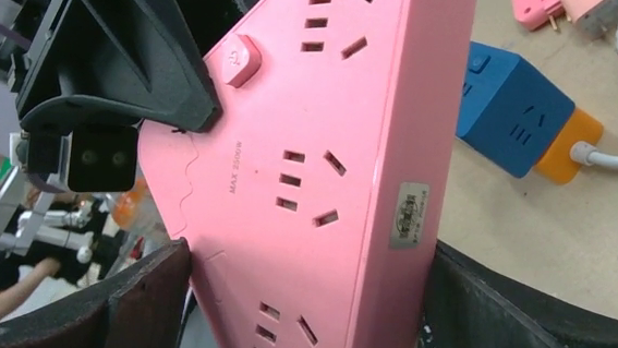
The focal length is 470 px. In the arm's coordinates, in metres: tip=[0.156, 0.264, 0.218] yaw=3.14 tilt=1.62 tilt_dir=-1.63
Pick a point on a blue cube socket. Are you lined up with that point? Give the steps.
Blue cube socket: at (516, 109)
Going straight down, the gripper lands at: (305, 229)
Offset right in the picture ≈ 0.030 m
Offset up in the picture ≈ 0.131 m
Picture right, in the arm's axes = (cos(yaw), sin(yaw)) = (cos(3.14), sin(3.14)) = (-1.000, 0.002)
Picture up, in the arm's axes = (-sin(yaw), cos(yaw)) = (-0.002, -1.000)
Move = offset right × picture right + offset up × picture up = 0.030 × (-1.000, 0.002) + 0.131 × (-0.002, -1.000) = (-0.030, -0.131) m
Target = tip + move = (0.156, 0.264) + (-0.030, -0.131) = (0.126, 0.133) m
Distance to move = √((-0.030)² + (-0.131)²) = 0.134 m
Lined up (within 0.02 m)? 0.134 ≥ 0.02, so no
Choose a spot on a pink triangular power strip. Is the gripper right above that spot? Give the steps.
Pink triangular power strip: at (298, 194)
Going straight down, the gripper lands at: (305, 229)
Offset right in the picture ≈ 0.025 m
Offset up in the picture ≈ -0.014 m (as if seen from straight overhead; perspective puts the point's pixel above the landing spot)
Picture right, in the arm's axes = (cos(yaw), sin(yaw)) = (cos(3.14), sin(3.14)) = (-1.000, 0.002)
Picture up, in the arm's axes = (-sin(yaw), cos(yaw)) = (-0.002, -1.000)
Move = offset right × picture right + offset up × picture up = 0.025 × (-1.000, 0.002) + (-0.014) × (-0.002, -1.000) = (-0.025, 0.014) m
Target = tip + move = (0.156, 0.264) + (-0.025, 0.014) = (0.131, 0.278) m
Distance to move = √((-0.025)² + 0.014²) = 0.029 m
Lined up (within 0.02 m)? 0.029 ≥ 0.02, so no
